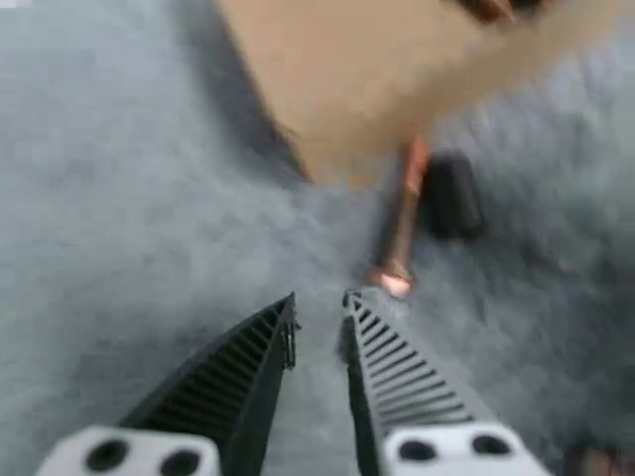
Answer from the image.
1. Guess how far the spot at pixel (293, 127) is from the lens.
6.6 inches
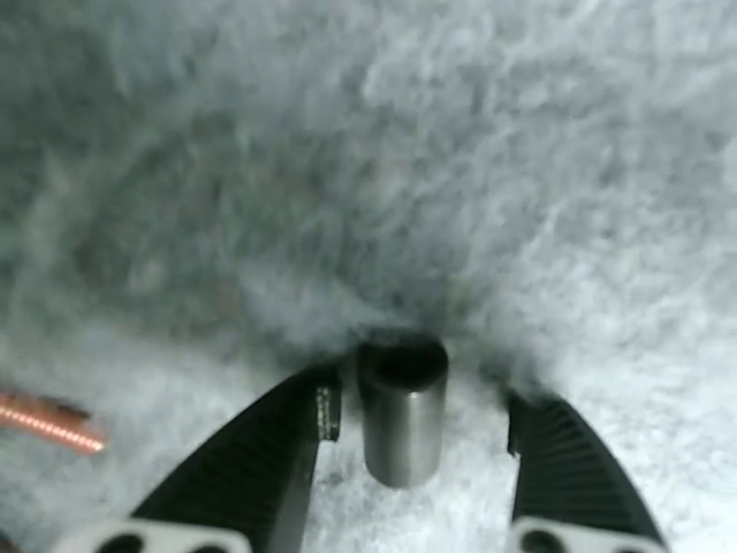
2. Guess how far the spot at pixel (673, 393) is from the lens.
4.5 inches
